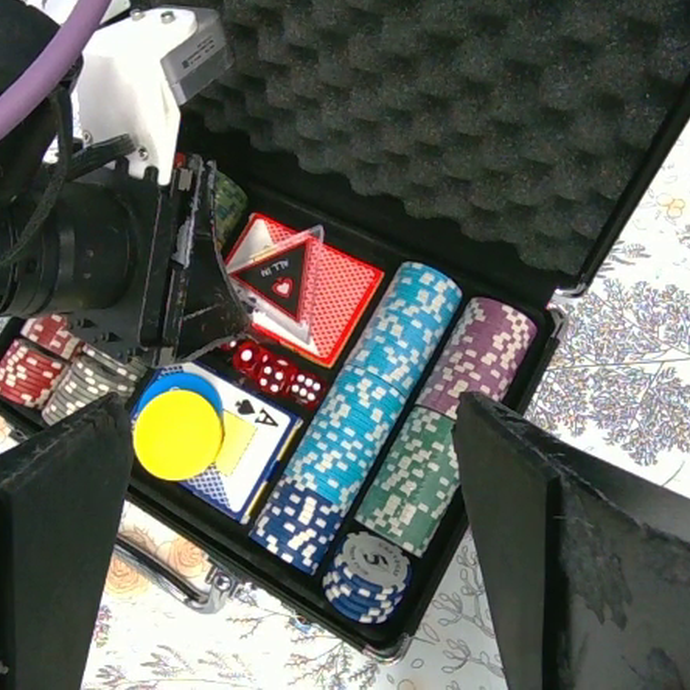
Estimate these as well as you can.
- the yellow disc est. width: 5.0 centimetres
- 3D distance between the silver handle seen at (199, 600) and the yellow disc seen at (176, 426): 10.0 centimetres
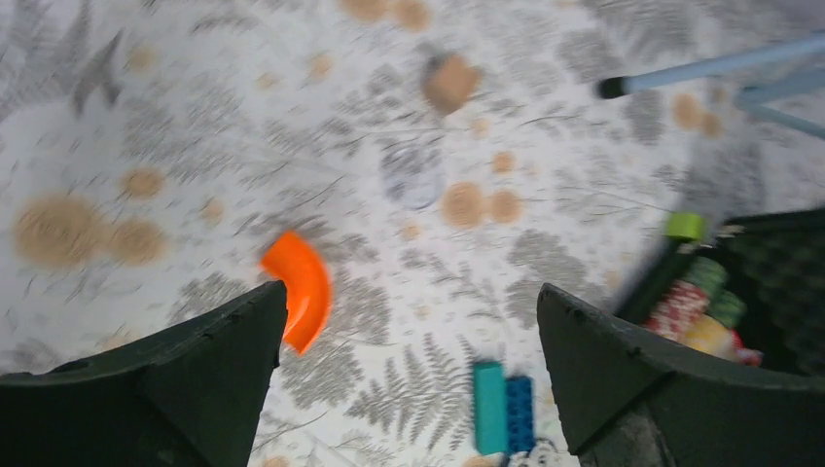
- the small wooden cube est. width: 3.2 centimetres
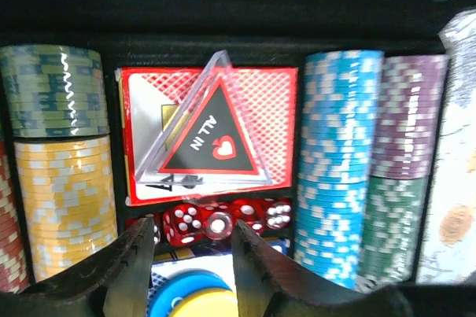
- the red die seen at (181, 219) est. width: 2.0 centimetres
